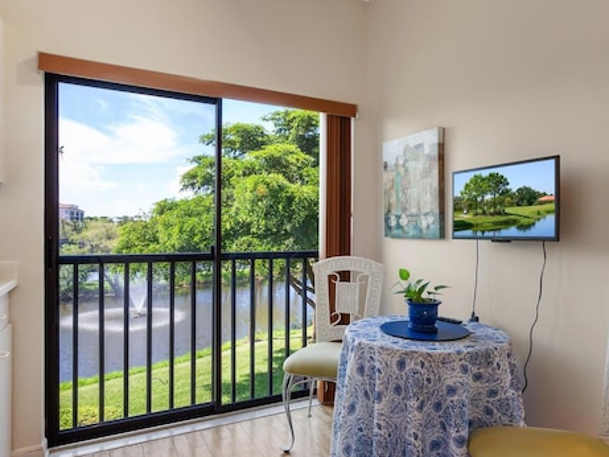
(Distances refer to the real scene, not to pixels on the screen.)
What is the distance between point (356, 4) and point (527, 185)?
7.08 ft

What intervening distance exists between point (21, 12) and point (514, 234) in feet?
9.03

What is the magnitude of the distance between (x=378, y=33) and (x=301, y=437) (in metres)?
2.87

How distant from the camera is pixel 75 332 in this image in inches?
103

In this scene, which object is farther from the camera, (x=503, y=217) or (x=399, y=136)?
(x=399, y=136)

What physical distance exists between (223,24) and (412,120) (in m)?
1.39

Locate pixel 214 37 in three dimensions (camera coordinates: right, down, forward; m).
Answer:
(-0.57, -1.22, 2.71)

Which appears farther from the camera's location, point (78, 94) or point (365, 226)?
point (365, 226)

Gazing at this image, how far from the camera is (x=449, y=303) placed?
247 centimetres

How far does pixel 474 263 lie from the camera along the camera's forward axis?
2309 mm

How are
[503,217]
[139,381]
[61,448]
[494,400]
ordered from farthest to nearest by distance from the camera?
[139,381]
[61,448]
[503,217]
[494,400]

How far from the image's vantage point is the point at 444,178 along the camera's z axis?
2.52m

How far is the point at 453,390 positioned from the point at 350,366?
1.38 feet

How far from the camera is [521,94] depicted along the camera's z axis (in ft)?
6.69

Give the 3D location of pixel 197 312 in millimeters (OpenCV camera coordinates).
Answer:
(-716, 568, 2849)

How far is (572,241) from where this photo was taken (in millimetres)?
1800

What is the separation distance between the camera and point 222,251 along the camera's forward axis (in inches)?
113

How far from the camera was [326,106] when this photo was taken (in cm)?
304

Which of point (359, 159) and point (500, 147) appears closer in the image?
point (500, 147)

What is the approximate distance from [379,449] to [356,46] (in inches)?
110

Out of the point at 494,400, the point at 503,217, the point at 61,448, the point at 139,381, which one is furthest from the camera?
the point at 139,381

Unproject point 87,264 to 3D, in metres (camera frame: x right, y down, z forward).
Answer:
(-1.30, 0.22, 2.58)

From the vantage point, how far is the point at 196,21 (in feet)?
8.74
